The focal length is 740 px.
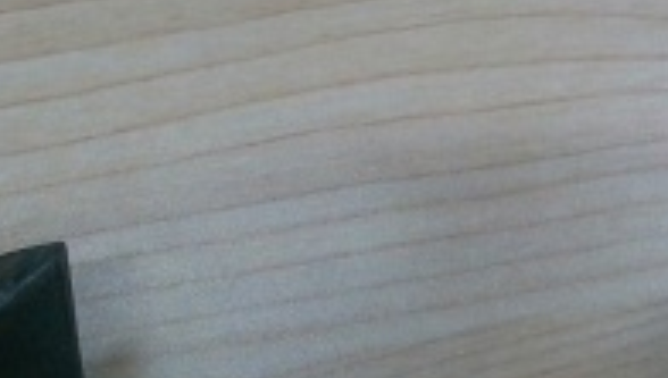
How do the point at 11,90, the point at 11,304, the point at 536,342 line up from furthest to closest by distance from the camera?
1. the point at 11,90
2. the point at 536,342
3. the point at 11,304

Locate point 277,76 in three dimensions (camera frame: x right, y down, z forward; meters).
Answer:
(-0.009, -0.018, 0.121)

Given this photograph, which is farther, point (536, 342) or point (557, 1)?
point (557, 1)

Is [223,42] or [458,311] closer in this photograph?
[458,311]

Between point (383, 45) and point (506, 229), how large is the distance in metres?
0.04

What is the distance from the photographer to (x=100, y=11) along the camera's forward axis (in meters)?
0.13

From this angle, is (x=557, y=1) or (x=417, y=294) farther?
(x=557, y=1)

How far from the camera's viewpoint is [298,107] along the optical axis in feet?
0.39

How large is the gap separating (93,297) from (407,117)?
54 mm

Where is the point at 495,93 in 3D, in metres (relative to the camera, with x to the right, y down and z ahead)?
(0.026, -0.015, 0.118)

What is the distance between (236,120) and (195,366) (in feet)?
0.13

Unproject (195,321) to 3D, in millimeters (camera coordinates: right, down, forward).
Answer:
(-19, 18, 102)

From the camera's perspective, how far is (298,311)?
10.2 centimetres

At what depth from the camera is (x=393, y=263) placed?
0.343ft

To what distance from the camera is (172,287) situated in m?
0.10

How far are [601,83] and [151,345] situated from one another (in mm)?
80

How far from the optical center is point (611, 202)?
0.11 meters

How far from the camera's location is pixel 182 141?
116 mm

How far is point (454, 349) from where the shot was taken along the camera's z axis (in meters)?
0.10

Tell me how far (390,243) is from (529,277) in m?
0.02

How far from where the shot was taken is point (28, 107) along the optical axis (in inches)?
4.73

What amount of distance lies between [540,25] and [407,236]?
0.04 meters

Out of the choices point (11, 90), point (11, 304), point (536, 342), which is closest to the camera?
point (11, 304)
